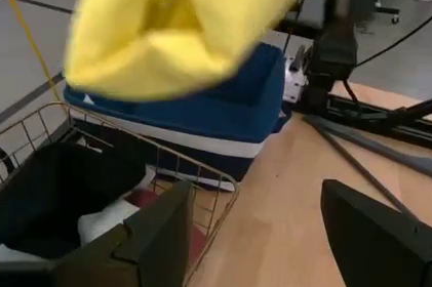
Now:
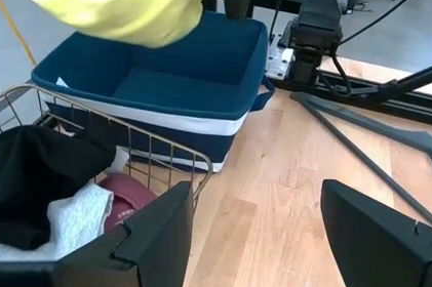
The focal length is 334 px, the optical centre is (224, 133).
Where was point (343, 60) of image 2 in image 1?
[353, 86]
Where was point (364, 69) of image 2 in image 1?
[374, 94]
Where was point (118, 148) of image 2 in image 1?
[147, 166]
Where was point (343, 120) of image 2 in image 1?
[354, 144]
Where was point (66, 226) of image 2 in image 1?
hidden
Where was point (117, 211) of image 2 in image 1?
hidden
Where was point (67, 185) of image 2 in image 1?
[98, 201]
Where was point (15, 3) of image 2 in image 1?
[26, 13]
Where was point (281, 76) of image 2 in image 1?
[294, 99]
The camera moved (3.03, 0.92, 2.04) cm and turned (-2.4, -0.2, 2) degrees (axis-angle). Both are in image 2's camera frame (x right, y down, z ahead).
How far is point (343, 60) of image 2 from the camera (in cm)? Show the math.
Match in image 1: (353, 86)
Lens distortion: small
Without the rotation = (353, 86) rotated by (2.4, 0.2, -2) degrees = (353, 67)
Shift in x = 353 − 343 = 10 px
Pixels from centre = 353 − 224 = 129 px
Depth = (focal length × move right − pixels from centre × move ahead) ÷ shift = (334 × 3.03 − 129 × 2.04) ÷ 10 = (1012.02 − 263.16) ÷ 10 = 748.86 ÷ 10 = 74.9 cm
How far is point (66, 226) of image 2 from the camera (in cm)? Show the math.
Match in image 1: hidden, so can't triangulate
Estimated depth ≈ 31.1 cm
